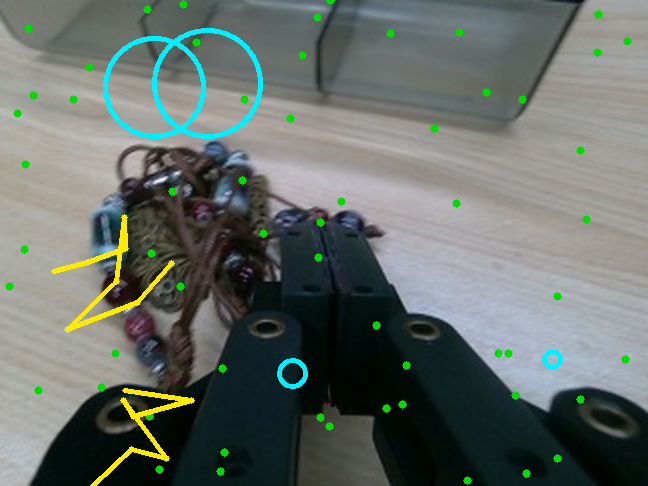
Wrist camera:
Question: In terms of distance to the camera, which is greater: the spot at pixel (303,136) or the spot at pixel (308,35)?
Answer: spot at pixel (308,35)

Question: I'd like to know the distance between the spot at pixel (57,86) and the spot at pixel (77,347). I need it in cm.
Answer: 11.0

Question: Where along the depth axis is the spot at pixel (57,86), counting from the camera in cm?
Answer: 16.0

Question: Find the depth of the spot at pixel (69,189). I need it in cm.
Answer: 13.2

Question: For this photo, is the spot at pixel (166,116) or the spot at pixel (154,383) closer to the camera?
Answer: spot at pixel (154,383)

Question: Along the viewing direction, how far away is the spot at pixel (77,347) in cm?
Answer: 10.6

